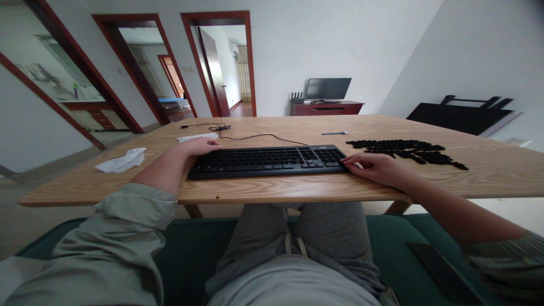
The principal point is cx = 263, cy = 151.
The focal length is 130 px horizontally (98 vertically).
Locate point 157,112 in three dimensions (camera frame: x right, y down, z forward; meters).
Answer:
(-2.066, -1.001, 2.563)

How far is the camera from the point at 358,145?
45.1cm

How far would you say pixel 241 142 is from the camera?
0.50 meters

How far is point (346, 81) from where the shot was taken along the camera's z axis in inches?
83.24

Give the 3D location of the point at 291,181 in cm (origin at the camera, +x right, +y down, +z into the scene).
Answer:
(6.6, 9.4, 30.4)

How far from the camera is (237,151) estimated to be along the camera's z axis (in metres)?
0.40

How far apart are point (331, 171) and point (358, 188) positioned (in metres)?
0.07

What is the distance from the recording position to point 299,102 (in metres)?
2.30

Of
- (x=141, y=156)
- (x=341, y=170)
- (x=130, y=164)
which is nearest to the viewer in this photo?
(x=341, y=170)

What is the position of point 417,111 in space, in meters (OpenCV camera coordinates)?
(2.150, -0.738, 1.823)

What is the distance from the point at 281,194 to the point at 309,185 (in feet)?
0.23

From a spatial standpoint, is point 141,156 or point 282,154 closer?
point 282,154

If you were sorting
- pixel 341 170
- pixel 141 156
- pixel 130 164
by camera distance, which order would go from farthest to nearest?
pixel 141 156 > pixel 130 164 > pixel 341 170

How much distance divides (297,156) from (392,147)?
13.16 inches

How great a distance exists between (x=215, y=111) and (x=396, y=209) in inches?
120.17

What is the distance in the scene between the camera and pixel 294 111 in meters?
2.29

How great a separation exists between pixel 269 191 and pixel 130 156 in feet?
1.51

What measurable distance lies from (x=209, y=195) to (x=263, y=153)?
197mm

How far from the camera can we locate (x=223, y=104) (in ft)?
9.72

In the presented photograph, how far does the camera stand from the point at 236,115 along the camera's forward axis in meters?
4.65

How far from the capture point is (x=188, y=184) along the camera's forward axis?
303 mm
